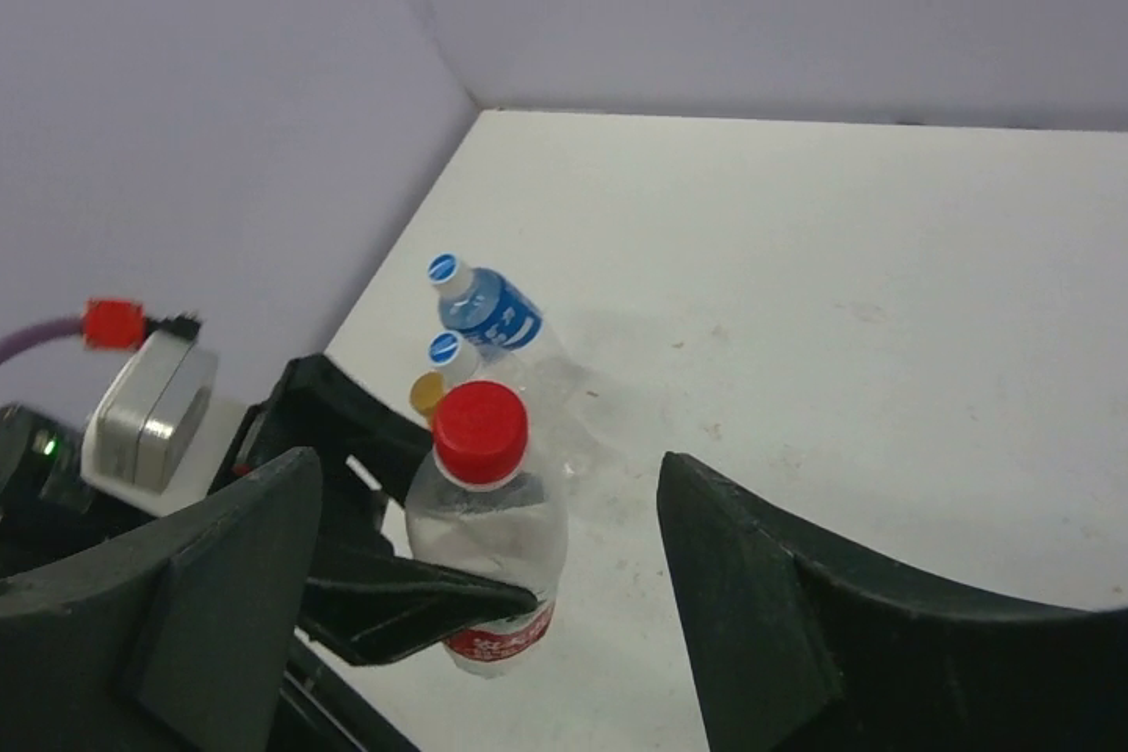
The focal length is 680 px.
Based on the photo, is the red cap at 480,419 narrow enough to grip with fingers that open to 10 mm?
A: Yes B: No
B
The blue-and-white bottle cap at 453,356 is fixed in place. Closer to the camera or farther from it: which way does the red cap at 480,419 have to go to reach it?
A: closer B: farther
B
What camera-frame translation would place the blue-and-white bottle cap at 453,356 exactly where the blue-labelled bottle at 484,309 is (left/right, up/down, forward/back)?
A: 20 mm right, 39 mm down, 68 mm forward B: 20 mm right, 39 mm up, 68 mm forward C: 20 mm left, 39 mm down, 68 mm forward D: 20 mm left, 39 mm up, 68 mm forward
B
